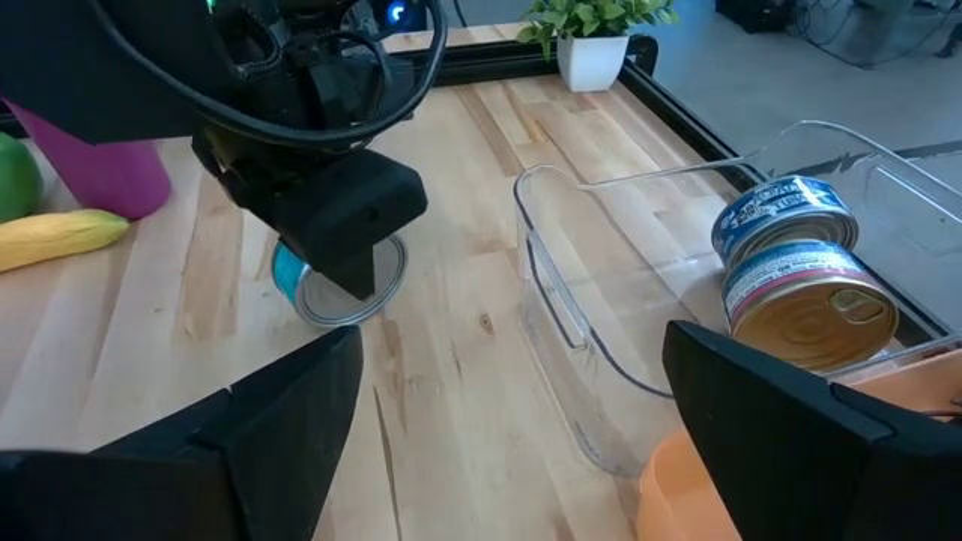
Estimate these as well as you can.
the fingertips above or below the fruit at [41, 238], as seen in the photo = Below.
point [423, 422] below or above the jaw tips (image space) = Below.
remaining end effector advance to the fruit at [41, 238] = 25.9 cm.
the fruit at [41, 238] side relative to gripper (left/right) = Left.
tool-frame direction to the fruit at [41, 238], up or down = Down.
